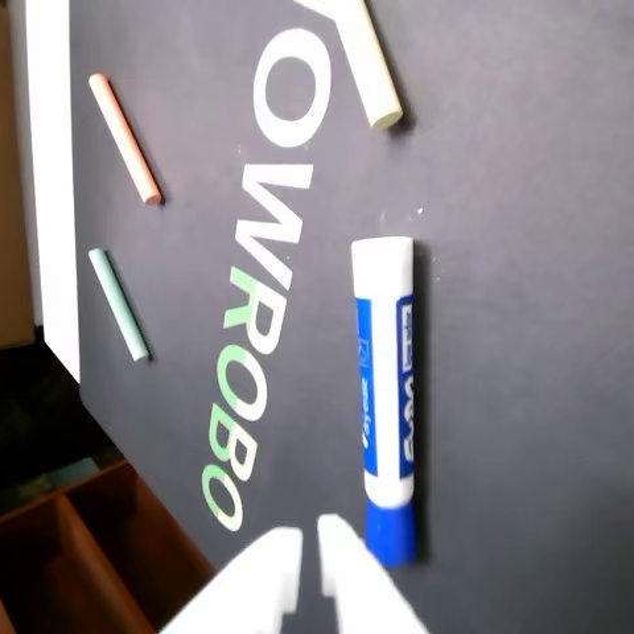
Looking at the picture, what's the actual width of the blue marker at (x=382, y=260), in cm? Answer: 1.6 cm.
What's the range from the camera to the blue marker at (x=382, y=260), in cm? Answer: 13.5 cm.
